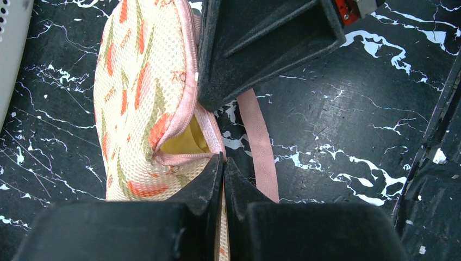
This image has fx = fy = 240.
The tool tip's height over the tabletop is 10.6 centimetres.
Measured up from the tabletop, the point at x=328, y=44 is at 14.6 centimetres.
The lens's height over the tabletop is 25.5 centimetres.
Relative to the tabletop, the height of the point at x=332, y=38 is 14.7 centimetres.
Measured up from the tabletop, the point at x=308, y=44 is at 14.1 centimetres.
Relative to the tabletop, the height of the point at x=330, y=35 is 14.7 centimetres.
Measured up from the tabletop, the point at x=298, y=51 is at 13.8 centimetres.
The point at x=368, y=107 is 0.0 centimetres above the tabletop.
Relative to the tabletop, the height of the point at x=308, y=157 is 0.0 centimetres.
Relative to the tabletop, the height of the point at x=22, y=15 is 1.8 centimetres.
